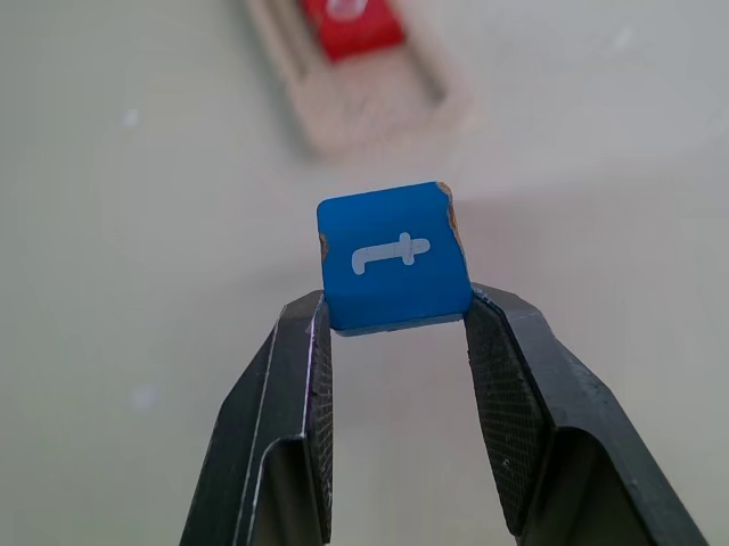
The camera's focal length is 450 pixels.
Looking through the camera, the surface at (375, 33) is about 17 cm away.
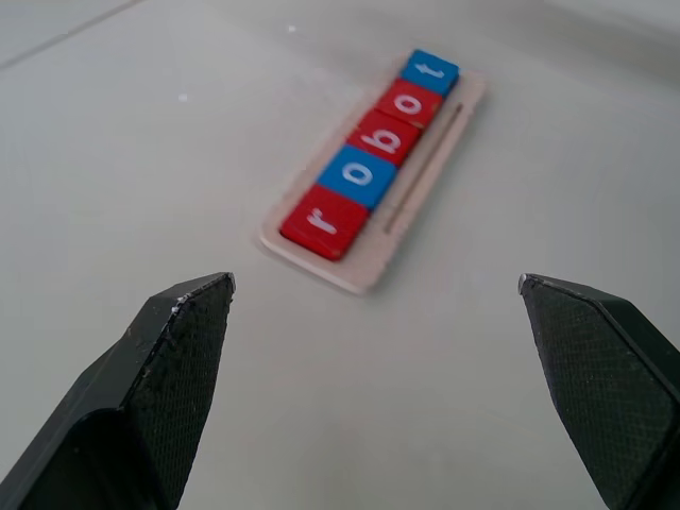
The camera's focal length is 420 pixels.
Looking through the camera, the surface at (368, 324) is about 18 cm away.
